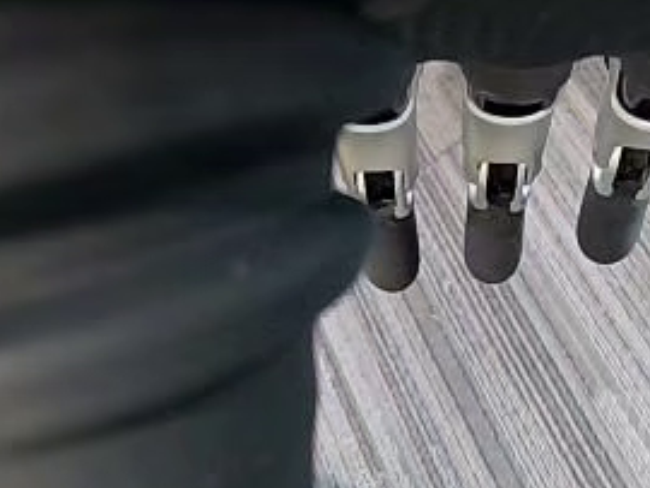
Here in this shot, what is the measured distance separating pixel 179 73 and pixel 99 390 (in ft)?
0.070

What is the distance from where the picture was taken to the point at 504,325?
2.162 feet

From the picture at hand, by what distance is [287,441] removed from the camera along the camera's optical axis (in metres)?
0.061

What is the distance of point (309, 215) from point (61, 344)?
2.0 centimetres

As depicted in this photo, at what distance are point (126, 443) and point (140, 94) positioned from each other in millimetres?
24

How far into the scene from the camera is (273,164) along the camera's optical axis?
0.056 metres

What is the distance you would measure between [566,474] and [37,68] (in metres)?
0.618

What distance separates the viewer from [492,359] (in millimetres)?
658

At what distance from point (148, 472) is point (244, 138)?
0.025 m

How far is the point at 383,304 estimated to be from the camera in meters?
0.748

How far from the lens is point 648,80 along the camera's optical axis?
10.7 centimetres

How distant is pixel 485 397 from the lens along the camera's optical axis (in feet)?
2.133

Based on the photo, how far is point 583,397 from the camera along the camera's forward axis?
0.596 metres

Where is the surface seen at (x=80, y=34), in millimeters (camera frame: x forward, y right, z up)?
(46, -14, 12)

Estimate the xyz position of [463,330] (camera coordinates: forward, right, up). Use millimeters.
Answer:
(685, 132, -83)

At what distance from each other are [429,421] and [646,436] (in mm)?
205

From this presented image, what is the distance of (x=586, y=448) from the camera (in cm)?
58.2

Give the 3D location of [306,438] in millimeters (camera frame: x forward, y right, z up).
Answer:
(65, -2, -17)
